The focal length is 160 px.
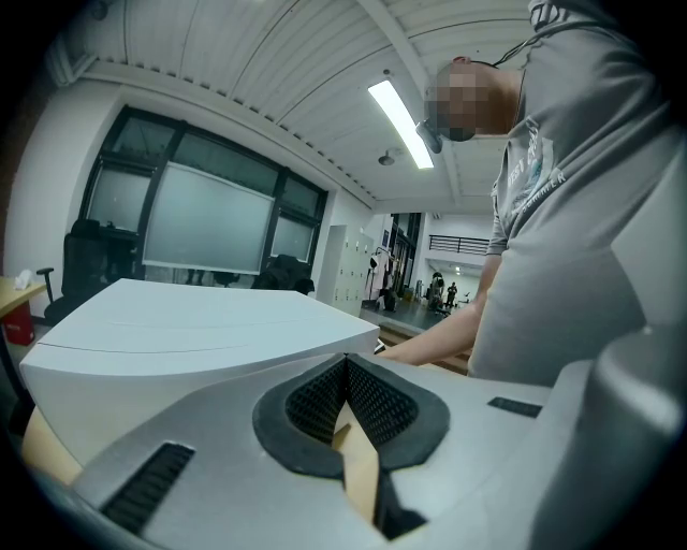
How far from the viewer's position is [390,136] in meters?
1.72

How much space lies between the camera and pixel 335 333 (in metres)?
0.25

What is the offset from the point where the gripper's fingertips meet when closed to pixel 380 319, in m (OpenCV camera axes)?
(0.725, 0.900, 3.210)

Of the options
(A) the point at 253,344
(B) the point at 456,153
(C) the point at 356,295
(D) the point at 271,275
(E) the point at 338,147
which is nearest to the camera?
(A) the point at 253,344

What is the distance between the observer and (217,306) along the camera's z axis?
0.772 ft

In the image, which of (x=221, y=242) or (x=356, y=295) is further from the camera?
(x=356, y=295)

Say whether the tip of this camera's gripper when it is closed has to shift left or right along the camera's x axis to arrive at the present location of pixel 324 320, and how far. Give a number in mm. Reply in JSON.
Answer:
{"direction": "left", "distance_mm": 48}

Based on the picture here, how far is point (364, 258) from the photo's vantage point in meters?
3.14

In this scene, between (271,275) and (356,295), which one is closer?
(271,275)

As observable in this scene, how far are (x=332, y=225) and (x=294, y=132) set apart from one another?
166.8cm

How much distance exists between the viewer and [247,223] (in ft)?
7.19

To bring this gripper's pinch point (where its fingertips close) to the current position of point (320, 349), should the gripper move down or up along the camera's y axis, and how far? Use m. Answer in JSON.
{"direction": "down", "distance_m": 0.046}

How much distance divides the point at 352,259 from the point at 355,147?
5.982ft

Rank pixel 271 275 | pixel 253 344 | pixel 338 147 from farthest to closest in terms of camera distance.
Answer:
1. pixel 338 147
2. pixel 271 275
3. pixel 253 344

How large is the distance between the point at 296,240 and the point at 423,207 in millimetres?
2626

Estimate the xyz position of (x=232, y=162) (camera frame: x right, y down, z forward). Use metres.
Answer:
(-1.673, -1.653, 1.831)

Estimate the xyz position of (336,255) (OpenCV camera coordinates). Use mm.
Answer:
(-157, -330, 2742)

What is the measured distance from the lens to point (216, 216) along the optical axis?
1835mm

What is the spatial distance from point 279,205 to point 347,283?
1.76m

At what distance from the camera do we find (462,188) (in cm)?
231.5

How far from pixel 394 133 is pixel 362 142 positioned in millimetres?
489

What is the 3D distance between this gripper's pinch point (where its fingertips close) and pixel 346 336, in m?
0.14

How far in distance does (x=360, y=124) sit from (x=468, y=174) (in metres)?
1.77

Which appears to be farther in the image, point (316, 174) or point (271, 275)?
point (316, 174)

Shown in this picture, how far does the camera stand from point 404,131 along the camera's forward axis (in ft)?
4.00

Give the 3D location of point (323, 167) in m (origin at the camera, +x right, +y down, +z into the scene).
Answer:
(-0.378, -1.839, 2.472)

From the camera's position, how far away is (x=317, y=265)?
119.96 inches
